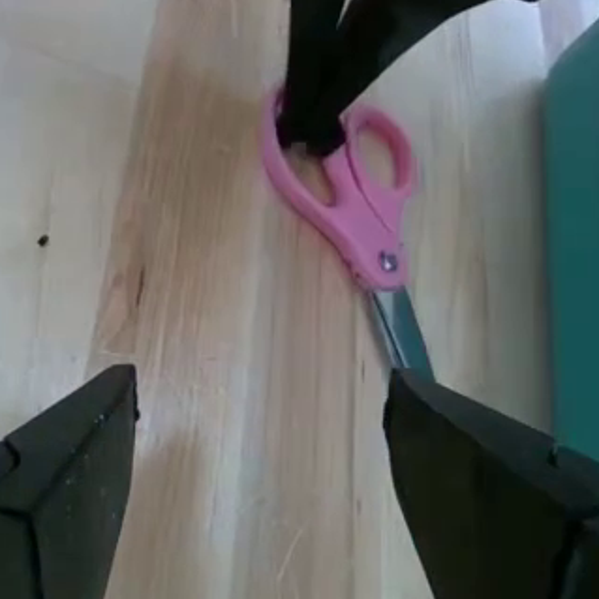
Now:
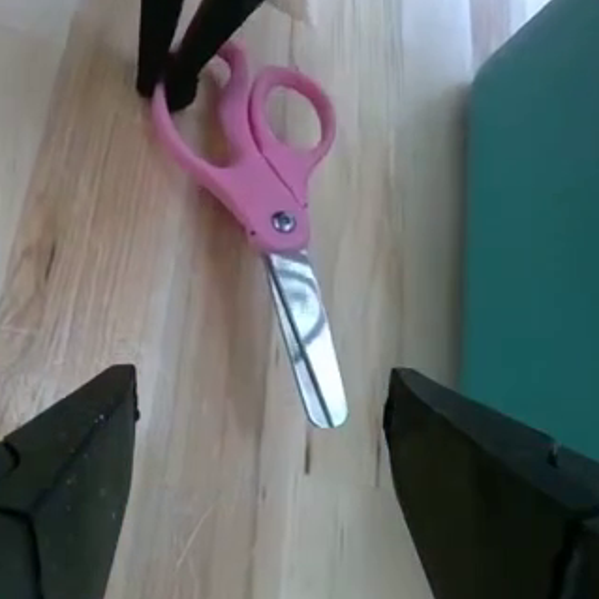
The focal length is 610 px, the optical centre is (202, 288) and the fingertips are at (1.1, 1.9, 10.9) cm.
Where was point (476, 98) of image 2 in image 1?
[552, 95]
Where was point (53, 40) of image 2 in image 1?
[130, 79]
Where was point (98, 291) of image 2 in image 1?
[187, 314]
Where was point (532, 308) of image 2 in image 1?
out of view
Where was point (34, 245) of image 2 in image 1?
[124, 272]
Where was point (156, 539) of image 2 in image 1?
[256, 553]
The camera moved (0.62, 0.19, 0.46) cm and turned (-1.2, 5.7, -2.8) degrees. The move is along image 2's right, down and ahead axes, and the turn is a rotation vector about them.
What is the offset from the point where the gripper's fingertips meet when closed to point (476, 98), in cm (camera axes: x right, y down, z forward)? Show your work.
Match in image 1: (552, 95)
Lens distortion: small
With the camera's turn undone = (552, 95) rotated by (1.2, -5.7, 2.8) degrees = (486, 106)
Parallax in x = 486 − 476 = 10 px
Pixels from centre = 486 − 202 = 284 px
Depth = (focal length × move right − pixels from centre × move ahead) ÷ parallax = (610 × 0.62 − 284 × 0.46) ÷ 10 = (378.2 − 130.64) ÷ 10 = 247.56 ÷ 10 = 24.8 cm
Right of the camera = (x − centre x) × depth ÷ focal length = (476 − 202) × 24.8 ÷ 610 = 11.1 cm
Down from the camera = (y − centre y) × depth ÷ focal length = (98 − 288) × 24.8 ÷ 610 = -7.7 cm
From the fingertips = (right, down, depth) − fingertips = (11.1, -7.7, 24.8) − (1.1, 1.9, 10.9) = (10.0, -9.6, 13.9) cm
Between the fingers? no
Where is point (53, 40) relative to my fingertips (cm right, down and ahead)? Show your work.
Match in image 1: (130, 79)
Lens distortion: small
With the camera's turn undone = (130, 79) rotated by (1.2, -5.7, 2.8) degrees = (78, 56)
Parallax in x = 78 − 53 = 25 px
Pixels from centre = 78 − 202 = -124 px
Depth = (focal length × move right − pixels from centre × move ahead) ÷ parallax = (610 × 0.62 − (-124) × 0.46) ÷ 25 = (378.2 − (-57.04)) ÷ 25 = 435.24 ÷ 25 = 17.4 cm
Right of the camera = (x − centre x) × depth ÷ focal length = (53 − 202) × 17.4 ÷ 610 = -4.3 cm
Down from the camera = (y − centre y) × depth ÷ focal length = (40 − 288) × 17.4 ÷ 610 = -7.1 cm
From the fingertips = (right, down, depth) − fingertips = (-4.3, -7.1, 17.4) − (1.1, 1.9, 10.9) = (-5.4, -9.0, 6.5) cm
Between the fingers? no
